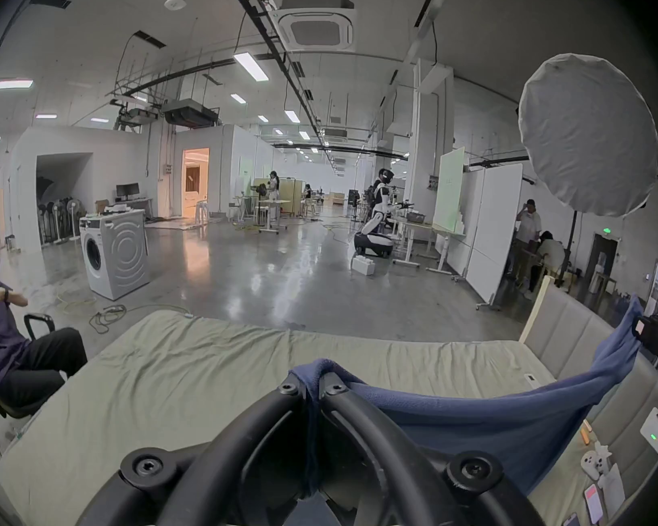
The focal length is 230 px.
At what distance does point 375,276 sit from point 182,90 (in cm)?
727.9

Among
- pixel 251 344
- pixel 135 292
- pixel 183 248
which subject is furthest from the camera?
pixel 183 248

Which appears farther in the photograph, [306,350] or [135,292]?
[135,292]

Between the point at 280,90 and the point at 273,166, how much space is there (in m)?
2.512

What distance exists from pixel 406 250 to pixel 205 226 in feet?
15.997

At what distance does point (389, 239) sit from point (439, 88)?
4636mm

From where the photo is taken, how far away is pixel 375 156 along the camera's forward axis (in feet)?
21.440

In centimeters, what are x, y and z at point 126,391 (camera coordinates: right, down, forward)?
(-63.9, 40.4, 45.7)

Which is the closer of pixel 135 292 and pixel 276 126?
pixel 135 292

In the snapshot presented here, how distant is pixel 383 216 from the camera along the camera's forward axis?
398.5 centimetres

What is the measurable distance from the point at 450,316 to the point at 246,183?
683.8 cm

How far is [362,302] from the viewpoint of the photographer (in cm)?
239.4

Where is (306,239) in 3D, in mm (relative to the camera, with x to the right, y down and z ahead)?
(-473, -505, 4909)

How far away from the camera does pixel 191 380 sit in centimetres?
59.4

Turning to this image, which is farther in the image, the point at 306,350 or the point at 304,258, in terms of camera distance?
the point at 304,258

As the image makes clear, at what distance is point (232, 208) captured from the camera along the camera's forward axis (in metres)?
6.141

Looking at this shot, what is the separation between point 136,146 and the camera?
15.635 feet

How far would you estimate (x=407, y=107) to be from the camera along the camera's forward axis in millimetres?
5516

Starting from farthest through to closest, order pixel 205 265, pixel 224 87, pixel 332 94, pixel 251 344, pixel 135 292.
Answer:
1. pixel 332 94
2. pixel 224 87
3. pixel 205 265
4. pixel 135 292
5. pixel 251 344

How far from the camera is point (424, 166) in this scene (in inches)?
203.18

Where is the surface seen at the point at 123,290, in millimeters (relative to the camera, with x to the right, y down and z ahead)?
(-2086, 261, 1706)

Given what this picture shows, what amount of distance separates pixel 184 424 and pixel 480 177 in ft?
13.355

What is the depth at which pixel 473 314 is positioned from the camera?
2304 mm
